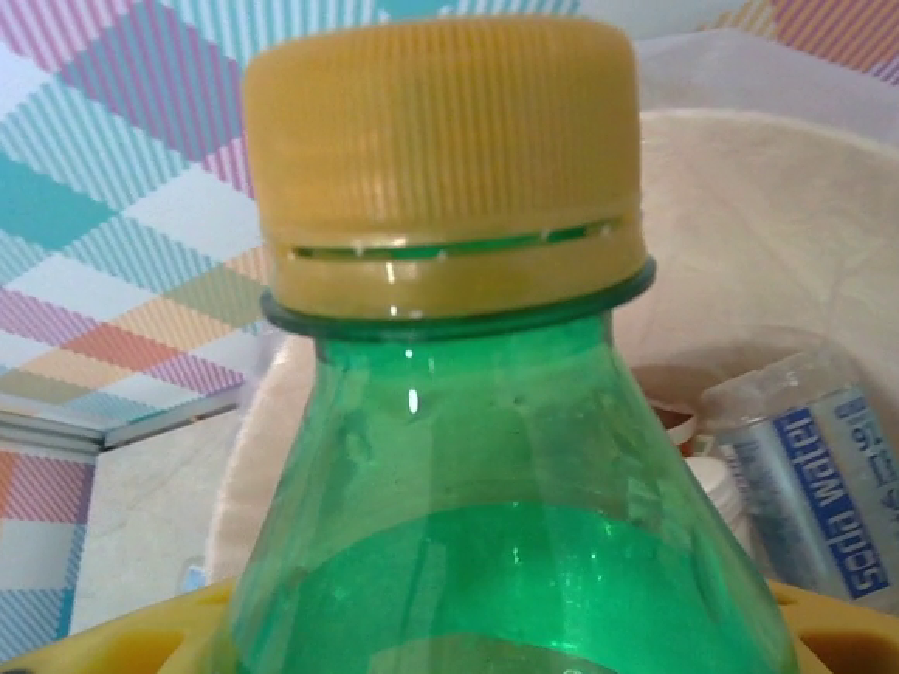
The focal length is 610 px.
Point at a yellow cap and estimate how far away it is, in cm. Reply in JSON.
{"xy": [444, 149], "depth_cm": 5.9}
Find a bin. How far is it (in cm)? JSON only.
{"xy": [836, 233], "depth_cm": 18.1}
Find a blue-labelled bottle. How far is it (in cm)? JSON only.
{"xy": [822, 474], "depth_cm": 24.1}
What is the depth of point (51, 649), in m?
0.07
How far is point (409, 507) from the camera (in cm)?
6.3
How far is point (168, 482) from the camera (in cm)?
74.4
